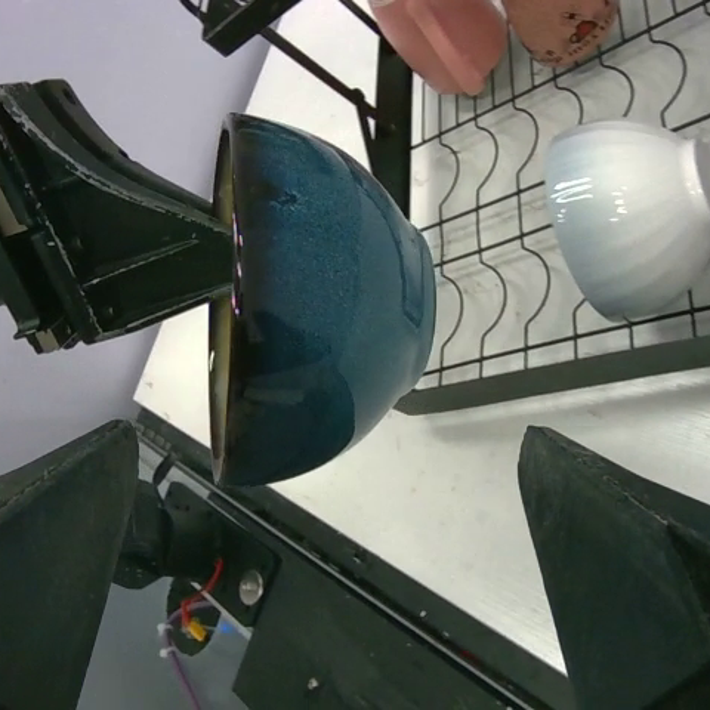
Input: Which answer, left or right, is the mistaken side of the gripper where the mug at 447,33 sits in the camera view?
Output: left
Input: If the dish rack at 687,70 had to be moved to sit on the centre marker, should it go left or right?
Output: left
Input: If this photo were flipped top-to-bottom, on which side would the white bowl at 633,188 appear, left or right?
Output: right
